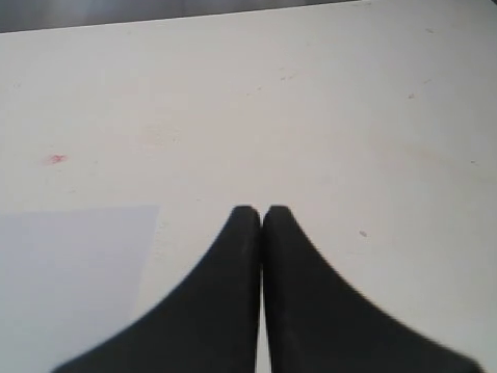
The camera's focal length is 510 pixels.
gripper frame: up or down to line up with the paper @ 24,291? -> Down
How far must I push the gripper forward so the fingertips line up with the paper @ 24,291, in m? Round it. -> Around 0.17 metres
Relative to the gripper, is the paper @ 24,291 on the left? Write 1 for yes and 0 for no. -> 1
